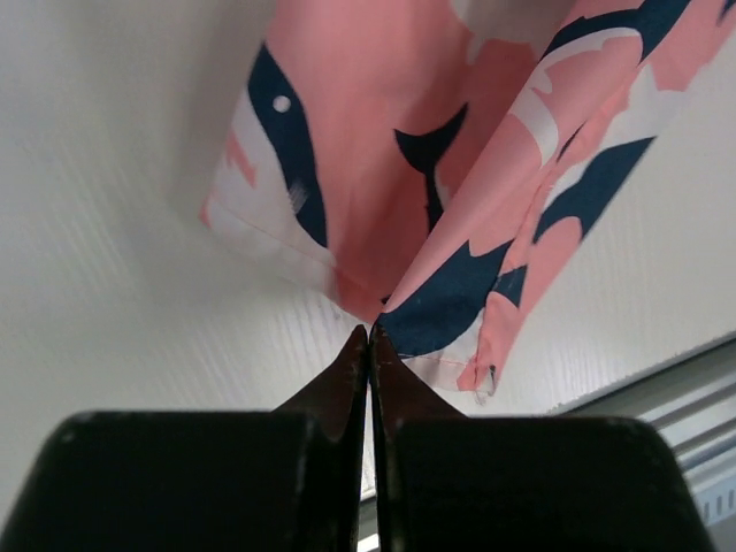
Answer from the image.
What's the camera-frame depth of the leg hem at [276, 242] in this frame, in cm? It's about 17.1 cm away.
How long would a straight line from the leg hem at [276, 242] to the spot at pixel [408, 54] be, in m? Looks like 0.086 m.
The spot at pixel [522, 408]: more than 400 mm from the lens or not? nope
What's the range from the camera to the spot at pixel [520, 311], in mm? Roughly 216 mm.
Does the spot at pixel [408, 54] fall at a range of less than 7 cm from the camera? nope
